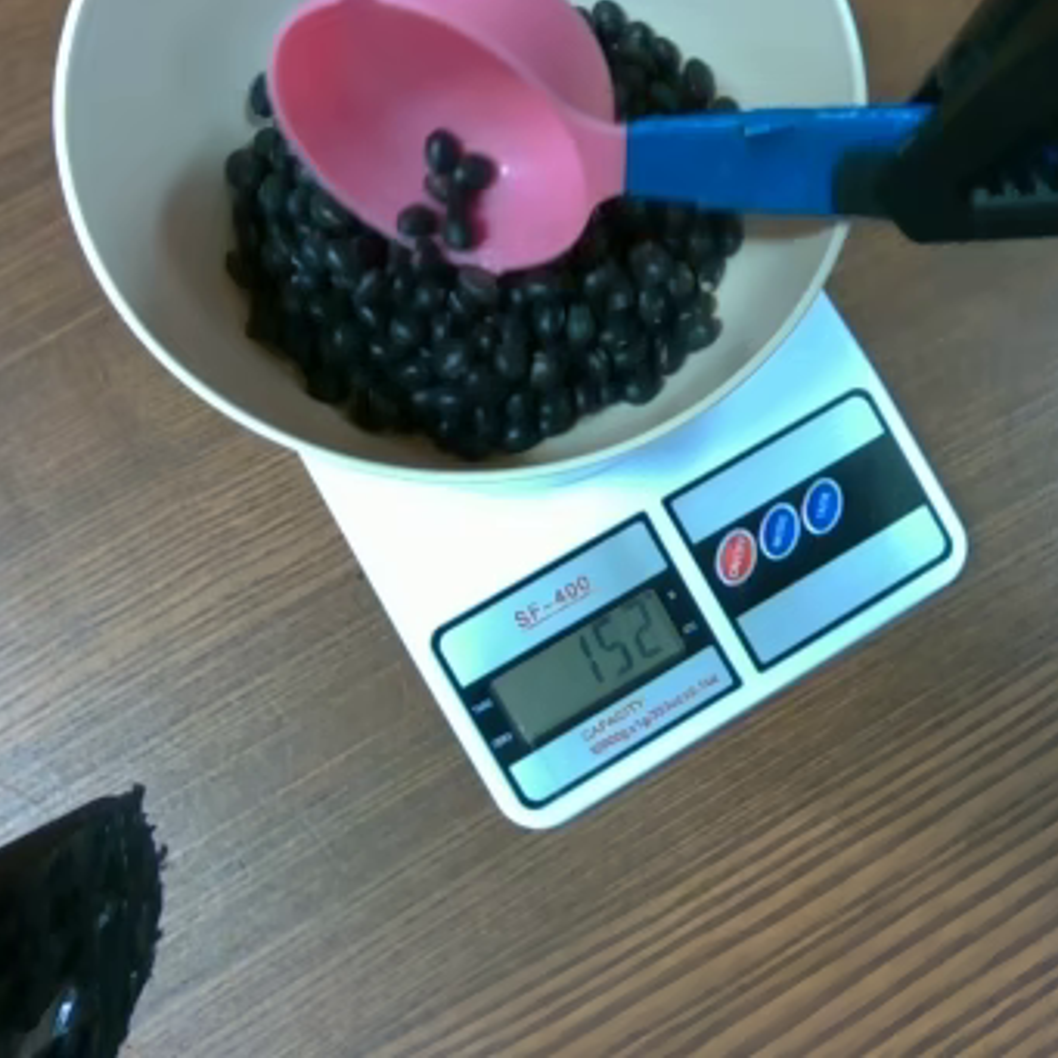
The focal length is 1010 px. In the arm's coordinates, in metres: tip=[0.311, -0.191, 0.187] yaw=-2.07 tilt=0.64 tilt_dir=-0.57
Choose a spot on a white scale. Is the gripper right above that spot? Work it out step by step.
White scale: pixel (615, 603)
Where the gripper would land: (607, 749)
Offset right in the picture: about 0.002 m
Offset up in the picture: about 0.040 m
Picture right, in the arm's axes = (cos(yaw), sin(yaw)) = (cos(-2.07), sin(-2.07)) = (-0.479, -0.878)
Picture up, in the arm's axes = (-sin(yaw), cos(yaw)) = (0.878, -0.479)
Move = offset right * picture right + offset up * picture up = 0.002 * (-0.479, -0.878) + 0.040 * (0.878, -0.479) = (0.034, -0.021) m
New position = tip + move = (0.311, -0.191) + (0.034, -0.021) = (0.345, -0.212) m
Distance to move = sqrt(0.034^2 + (-0.021)^2) = 0.040 m
Lined up (within 0.02 m)? 0.040 >= 0.02, so no
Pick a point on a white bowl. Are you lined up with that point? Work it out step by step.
White bowl: pixel (181, 1)
Where the gripper would land: (607, 749)
Offset right in the picture: about -0.100 m
Offset up in the picture: about 0.170 m
Picture right, in the arm's axes = (cos(yaw), sin(yaw)) = (cos(-2.07), sin(-2.07)) = (-0.479, -0.878)
Picture up, in the arm's axes = (-sin(yaw), cos(yaw)) = (0.878, -0.479)
Move = offset right * picture right + offset up * picture up = -0.100 * (-0.479, -0.878) + 0.170 * (0.878, -0.479) = (0.197, 0.006) m
New position = tip + move = (0.311, -0.191) + (0.197, 0.006) = (0.508, -0.185) m
Distance to move = sqrt(0.197^2 + 0.006^2) = 0.197 m
Lined up (within 0.02 m)? 0.197 >= 0.02, so no
